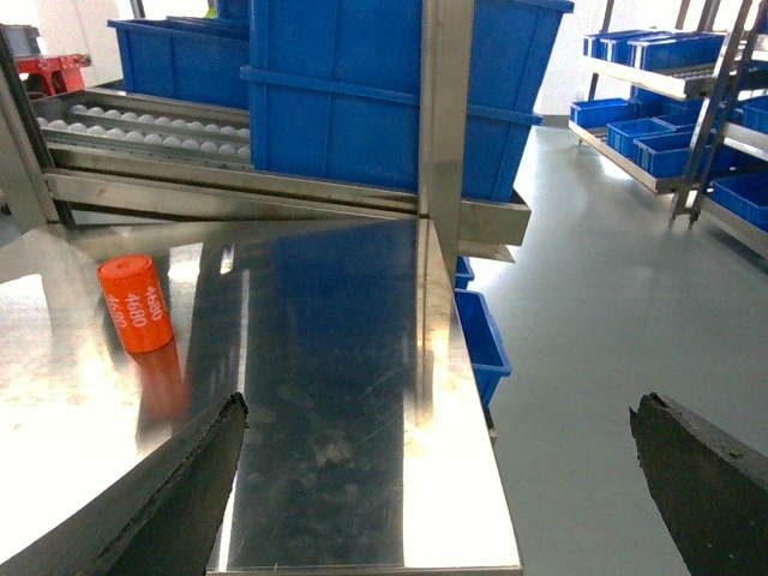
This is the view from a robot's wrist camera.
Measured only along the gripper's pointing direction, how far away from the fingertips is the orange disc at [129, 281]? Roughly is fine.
Approximately 29 centimeters
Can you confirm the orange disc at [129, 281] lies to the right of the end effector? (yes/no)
No
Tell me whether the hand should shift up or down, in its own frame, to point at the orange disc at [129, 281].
Down
